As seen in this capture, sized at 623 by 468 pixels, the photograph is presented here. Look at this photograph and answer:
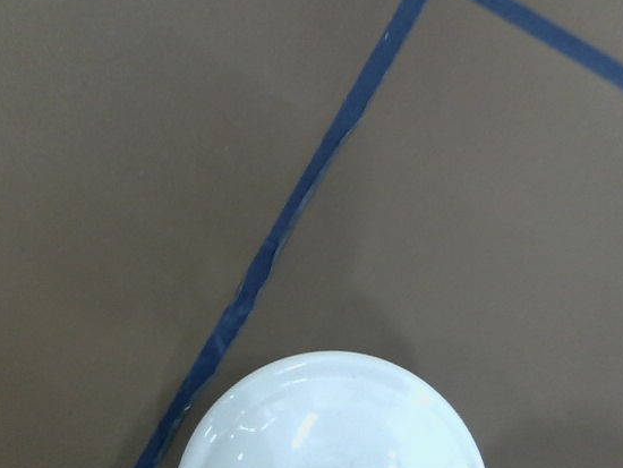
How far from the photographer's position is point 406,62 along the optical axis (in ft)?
0.723

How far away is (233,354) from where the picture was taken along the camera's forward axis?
0.208 metres

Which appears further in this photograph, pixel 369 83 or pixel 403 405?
pixel 369 83

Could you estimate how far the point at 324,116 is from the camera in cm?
21.7

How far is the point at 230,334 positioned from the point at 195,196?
57mm

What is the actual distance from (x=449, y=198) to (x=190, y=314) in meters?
0.114

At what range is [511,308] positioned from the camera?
21.6 cm

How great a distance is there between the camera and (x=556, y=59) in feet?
0.736

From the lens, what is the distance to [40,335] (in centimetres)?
20.3

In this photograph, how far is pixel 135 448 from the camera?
20.3cm

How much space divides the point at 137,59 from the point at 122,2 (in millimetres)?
24

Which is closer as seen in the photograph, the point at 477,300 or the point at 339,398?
the point at 339,398

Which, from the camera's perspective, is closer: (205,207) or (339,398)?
(339,398)

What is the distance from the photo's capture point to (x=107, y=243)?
0.208 metres

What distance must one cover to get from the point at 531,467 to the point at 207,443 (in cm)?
13.0

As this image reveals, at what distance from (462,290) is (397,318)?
0.029m

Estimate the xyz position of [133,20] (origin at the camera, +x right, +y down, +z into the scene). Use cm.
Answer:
(-7.3, -8.7, 21.5)

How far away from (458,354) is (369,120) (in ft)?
0.333

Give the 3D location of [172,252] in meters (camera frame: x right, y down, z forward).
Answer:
(-0.055, 0.007, 0.209)

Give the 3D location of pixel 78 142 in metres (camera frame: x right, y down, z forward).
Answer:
(-0.093, -0.037, 0.210)

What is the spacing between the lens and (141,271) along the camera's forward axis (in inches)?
8.18
